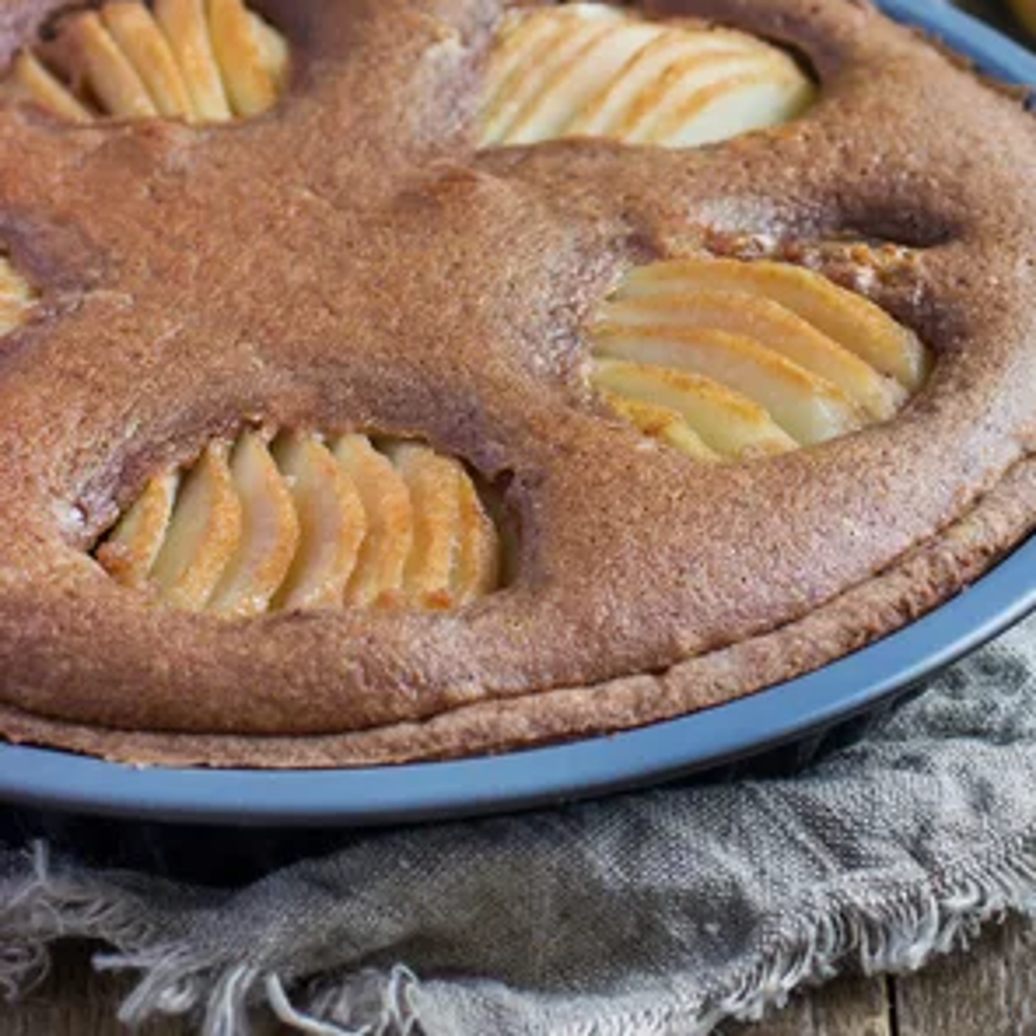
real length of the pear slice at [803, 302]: 5.0 centimeters
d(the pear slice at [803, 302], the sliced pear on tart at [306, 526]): 9.6 centimeters
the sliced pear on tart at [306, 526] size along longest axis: 6.2 centimeters
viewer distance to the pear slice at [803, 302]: 67.1 centimeters
